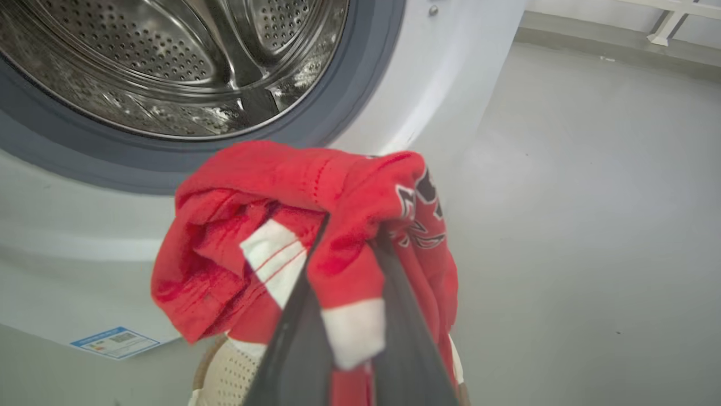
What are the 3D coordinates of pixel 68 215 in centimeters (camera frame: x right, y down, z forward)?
(-27.3, 1.2, 25.0)

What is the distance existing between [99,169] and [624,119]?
1.315 meters

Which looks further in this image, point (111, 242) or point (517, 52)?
point (517, 52)

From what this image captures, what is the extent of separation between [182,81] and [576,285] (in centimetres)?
87.0

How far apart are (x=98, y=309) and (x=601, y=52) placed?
1871 mm

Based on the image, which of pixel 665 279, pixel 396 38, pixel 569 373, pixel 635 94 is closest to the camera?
pixel 396 38

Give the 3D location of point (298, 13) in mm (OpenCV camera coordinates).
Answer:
(-121, -369, 531)

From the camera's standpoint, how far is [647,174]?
0.745m

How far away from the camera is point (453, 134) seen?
14.00 inches

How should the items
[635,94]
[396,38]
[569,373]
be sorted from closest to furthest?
[396,38] → [569,373] → [635,94]

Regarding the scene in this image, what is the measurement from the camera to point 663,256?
1.920ft

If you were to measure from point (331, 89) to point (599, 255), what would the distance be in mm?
652

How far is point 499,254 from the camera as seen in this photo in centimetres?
60.0

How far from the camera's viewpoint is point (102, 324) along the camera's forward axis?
1.196ft

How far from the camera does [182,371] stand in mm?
464

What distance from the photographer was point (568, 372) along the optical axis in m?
0.462

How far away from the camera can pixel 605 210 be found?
665 millimetres

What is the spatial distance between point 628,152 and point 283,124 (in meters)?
0.999

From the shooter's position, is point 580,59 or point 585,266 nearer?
point 585,266

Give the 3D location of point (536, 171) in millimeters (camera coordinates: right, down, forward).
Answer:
(473, -85, 754)

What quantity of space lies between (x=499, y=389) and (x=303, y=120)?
1.654 feet

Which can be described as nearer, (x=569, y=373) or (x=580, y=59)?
(x=569, y=373)

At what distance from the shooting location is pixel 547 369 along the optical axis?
0.465 metres
